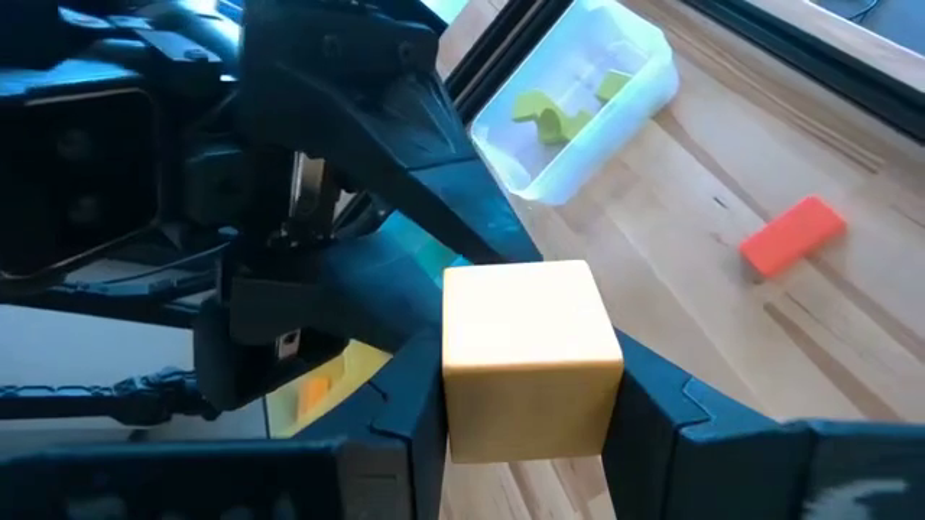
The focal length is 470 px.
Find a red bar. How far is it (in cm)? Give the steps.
Location: (794, 234)
Edges: (776, 217), (801, 257)
Span in the image = √((801 - 776)² + (257 - 217)²) = 47 px
Physical span ≈ 3.4 cm
Distance from the camera = focal length · physical span / span in the image = 470 · 3.4 / 47 = 34.0 cm
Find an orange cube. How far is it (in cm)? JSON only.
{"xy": [531, 356], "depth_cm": 8.1}
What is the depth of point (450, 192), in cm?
11.3
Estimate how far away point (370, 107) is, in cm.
12.3
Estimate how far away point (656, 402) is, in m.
0.067
